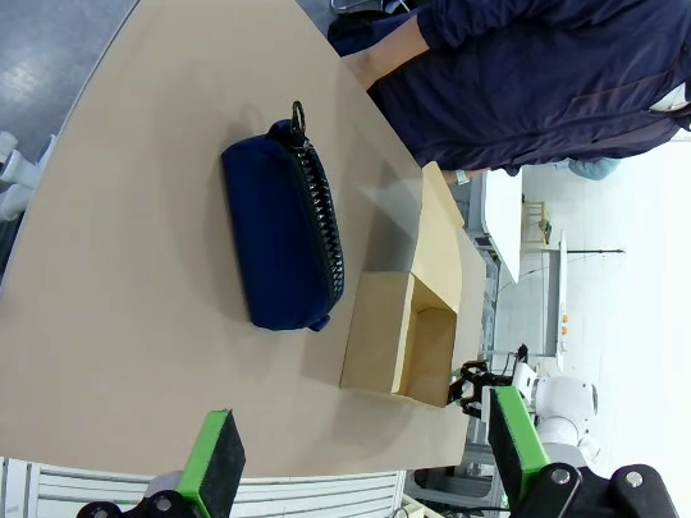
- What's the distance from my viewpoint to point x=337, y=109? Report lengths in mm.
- Point x=337, y=109 sits about 662 mm away.
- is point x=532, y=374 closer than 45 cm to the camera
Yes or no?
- no
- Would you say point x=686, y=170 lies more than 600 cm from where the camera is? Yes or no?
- no
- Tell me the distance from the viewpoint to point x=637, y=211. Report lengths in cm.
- That's 404.5 cm.
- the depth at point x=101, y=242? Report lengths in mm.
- 352 mm or so.
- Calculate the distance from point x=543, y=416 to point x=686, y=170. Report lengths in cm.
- I get 450.7 cm.
